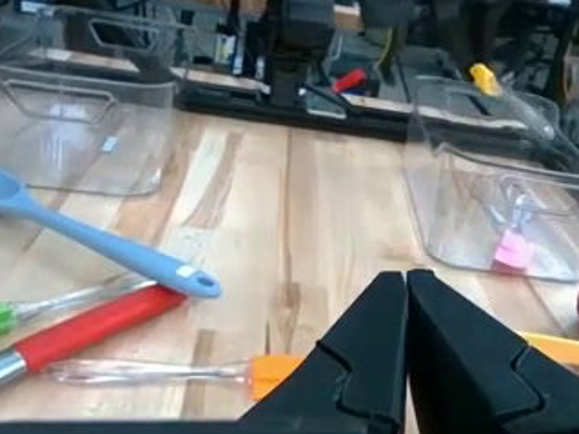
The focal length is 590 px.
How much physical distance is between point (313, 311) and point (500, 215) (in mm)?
175

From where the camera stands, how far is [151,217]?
52.0 cm

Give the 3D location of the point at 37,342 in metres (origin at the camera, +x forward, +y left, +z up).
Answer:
(0.347, 0.138, -0.069)

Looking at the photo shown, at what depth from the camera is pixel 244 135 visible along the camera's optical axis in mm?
722

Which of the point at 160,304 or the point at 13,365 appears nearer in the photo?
the point at 13,365

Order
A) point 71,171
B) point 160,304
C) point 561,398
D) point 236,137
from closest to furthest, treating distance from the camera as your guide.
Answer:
1. point 561,398
2. point 160,304
3. point 71,171
4. point 236,137

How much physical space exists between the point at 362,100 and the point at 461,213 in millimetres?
398

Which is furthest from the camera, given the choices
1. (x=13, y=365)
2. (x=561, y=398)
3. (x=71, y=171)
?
(x=71, y=171)

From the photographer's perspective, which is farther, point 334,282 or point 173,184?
point 173,184

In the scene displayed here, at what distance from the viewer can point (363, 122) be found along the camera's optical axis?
784 millimetres

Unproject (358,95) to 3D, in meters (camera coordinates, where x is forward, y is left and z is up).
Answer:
(0.854, -0.102, 0.178)

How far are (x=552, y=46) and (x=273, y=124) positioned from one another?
11.756 feet

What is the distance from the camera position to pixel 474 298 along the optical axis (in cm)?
46.9

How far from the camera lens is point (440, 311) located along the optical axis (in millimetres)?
85

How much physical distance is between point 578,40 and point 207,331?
398.1 cm

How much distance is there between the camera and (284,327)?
412mm

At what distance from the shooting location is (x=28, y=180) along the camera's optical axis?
541 mm

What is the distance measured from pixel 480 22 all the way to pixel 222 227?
284 millimetres

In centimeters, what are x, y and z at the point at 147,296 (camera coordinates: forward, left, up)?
(39.9, 9.0, -5.2)

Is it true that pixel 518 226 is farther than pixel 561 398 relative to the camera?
Yes

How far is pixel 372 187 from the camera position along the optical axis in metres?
0.641

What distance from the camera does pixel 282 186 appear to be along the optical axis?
612 mm

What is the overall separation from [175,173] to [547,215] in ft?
1.162
